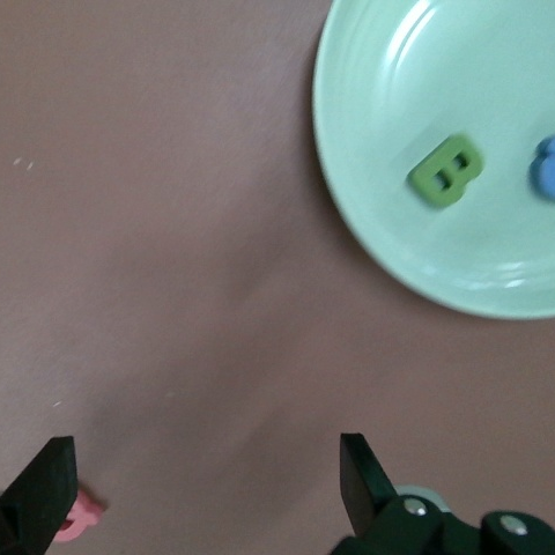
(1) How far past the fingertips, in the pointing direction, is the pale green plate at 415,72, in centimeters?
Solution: 6 centimeters
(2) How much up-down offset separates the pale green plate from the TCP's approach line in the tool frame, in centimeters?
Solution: 15 centimeters up
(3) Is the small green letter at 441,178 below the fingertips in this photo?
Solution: no
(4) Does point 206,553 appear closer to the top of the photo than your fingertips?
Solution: no
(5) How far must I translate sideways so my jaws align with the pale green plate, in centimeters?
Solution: 10 centimeters to the right
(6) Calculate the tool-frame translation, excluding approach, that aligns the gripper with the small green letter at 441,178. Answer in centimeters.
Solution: 11 centimeters to the right, then 10 centimeters up
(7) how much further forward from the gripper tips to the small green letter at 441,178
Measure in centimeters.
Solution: 6 centimeters
